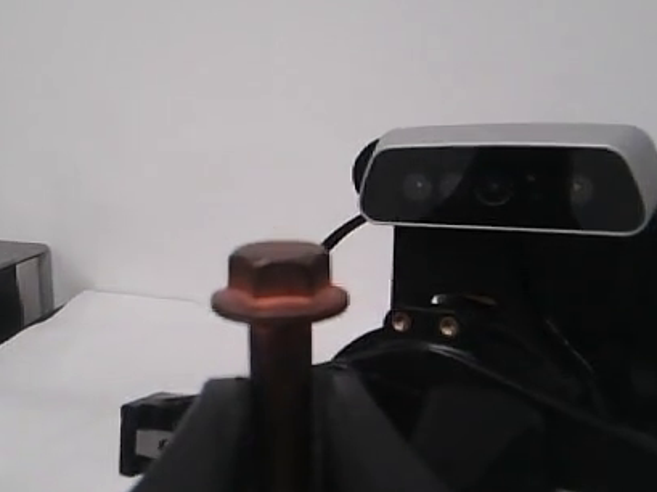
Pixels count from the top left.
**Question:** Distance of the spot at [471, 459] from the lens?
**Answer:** about 16.8 cm

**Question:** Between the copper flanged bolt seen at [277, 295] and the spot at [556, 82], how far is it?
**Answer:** about 68.1 cm

